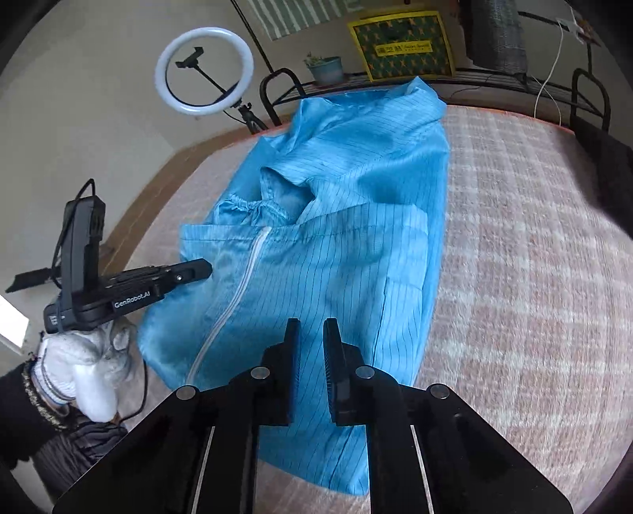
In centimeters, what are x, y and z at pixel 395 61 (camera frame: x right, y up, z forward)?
(29.6, 72.6, 61.7)

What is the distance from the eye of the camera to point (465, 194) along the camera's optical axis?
20.7 cm

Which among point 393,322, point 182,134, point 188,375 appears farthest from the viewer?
point 182,134

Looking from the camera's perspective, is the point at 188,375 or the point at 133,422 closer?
the point at 188,375

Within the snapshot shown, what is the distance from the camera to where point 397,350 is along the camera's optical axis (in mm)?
127

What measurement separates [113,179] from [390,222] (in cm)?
286.9

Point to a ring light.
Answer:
(204, 71)

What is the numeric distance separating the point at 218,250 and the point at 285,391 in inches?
7.83

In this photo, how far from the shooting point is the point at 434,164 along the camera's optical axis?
0.231m

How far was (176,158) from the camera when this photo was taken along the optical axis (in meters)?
2.190

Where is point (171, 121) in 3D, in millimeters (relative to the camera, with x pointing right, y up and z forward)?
(-1525, 1525, 1985)

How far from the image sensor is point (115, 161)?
5.902 ft

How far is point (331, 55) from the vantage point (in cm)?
79.8

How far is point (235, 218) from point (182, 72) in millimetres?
2194

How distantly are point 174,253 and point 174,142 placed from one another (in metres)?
2.693

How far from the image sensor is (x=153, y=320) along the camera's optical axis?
20.6cm

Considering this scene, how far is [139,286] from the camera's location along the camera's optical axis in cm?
14.3

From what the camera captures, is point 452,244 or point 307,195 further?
point 307,195
